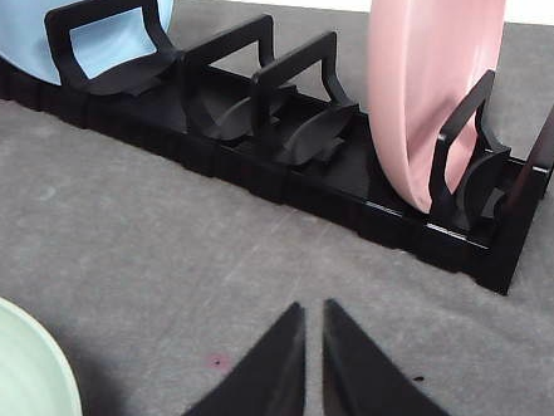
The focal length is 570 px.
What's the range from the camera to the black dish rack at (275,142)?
357 millimeters
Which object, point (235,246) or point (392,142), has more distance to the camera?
point (235,246)
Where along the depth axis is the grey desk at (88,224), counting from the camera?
331 millimeters
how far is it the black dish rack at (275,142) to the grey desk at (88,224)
120 millimeters
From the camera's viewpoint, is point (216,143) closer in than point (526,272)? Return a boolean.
false
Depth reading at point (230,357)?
260 millimeters
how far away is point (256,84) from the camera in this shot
329 millimeters
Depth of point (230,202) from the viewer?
354 millimeters
